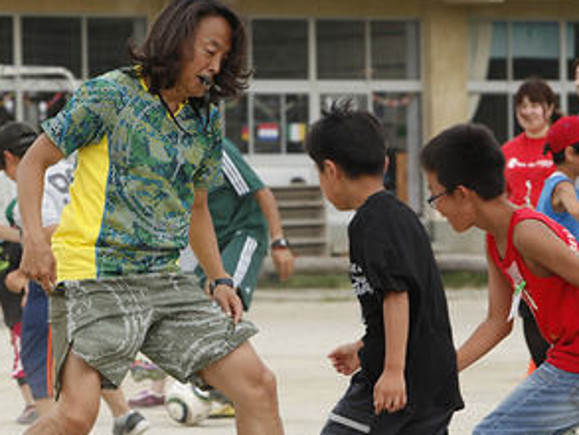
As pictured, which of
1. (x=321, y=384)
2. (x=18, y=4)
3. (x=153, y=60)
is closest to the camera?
(x=153, y=60)

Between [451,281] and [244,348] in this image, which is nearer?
[244,348]

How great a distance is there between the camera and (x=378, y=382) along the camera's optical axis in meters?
9.52

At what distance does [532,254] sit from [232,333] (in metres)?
1.38

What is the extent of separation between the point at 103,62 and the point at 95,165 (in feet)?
138

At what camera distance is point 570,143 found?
15220mm

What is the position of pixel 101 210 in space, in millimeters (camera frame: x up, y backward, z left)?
(22, -10697, 590)

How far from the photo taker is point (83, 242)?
1071 centimetres

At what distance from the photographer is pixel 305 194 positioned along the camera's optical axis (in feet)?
172

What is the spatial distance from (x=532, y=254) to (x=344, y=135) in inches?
25.6

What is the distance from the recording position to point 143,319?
10.7 m

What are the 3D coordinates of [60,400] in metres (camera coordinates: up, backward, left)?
(-0.58, -10.71, 0.72)

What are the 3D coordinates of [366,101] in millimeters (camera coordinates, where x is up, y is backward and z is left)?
(1871, -55211, -1246)

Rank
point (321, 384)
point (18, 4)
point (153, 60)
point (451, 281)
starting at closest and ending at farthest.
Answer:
point (153, 60)
point (321, 384)
point (451, 281)
point (18, 4)

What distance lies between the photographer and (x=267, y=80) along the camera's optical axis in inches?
2129

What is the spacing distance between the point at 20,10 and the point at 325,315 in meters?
17.5

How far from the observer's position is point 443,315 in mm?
9867

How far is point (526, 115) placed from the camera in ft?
57.2

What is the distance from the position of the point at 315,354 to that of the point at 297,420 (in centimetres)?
794

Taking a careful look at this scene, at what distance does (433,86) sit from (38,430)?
44.8 meters

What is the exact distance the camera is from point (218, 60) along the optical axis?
10.7 meters

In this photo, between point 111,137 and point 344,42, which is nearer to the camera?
point 111,137
